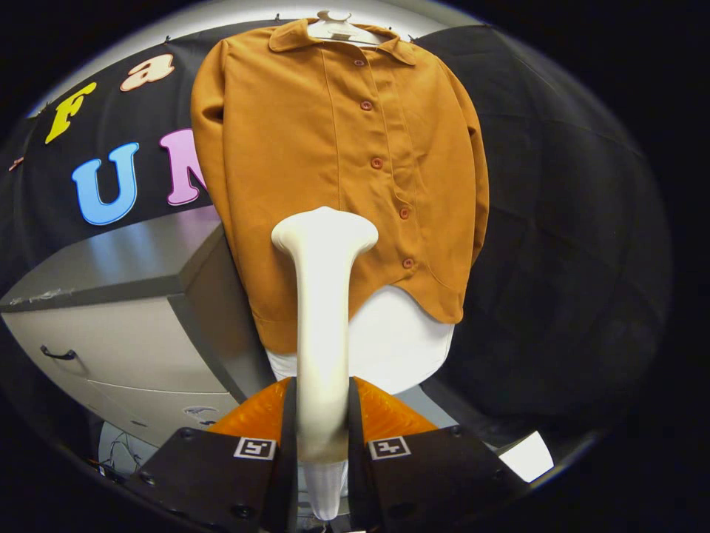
additional distance the orange shirt seen at (304,163) beyond the garment steamer seen at (323,295) (meters) = 0.123
Euclidean the garment steamer seen at (323,295)–the orange shirt seen at (304,163) (meters) = 0.210
depth of the point at (261,165) (meters) = 0.249
the point at (141,302) camera distance (meters) = 0.130
true distance the point at (266,313) to the point at (141,302) (meters) = 0.195
the point at (280,139) z distance from camera (meters) = 0.248
the point at (261,165) distance from the point at (280,139) (meters) = 0.046
point-to-point distance the point at (202,301)–the point at (391,179) (meters) = 0.289
